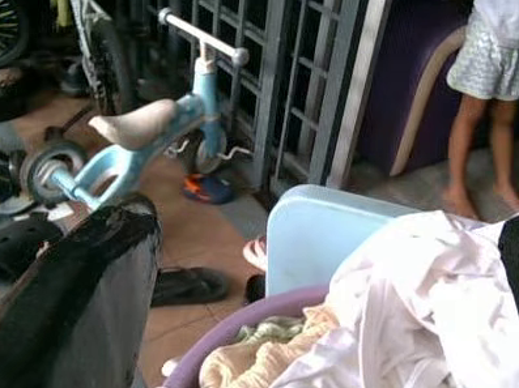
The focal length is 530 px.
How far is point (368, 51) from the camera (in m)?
1.200
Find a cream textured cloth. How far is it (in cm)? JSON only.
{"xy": [241, 370], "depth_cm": 34.8}
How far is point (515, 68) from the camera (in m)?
1.319
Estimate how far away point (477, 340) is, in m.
0.336
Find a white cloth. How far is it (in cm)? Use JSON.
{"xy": [514, 9], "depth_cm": 123.7}
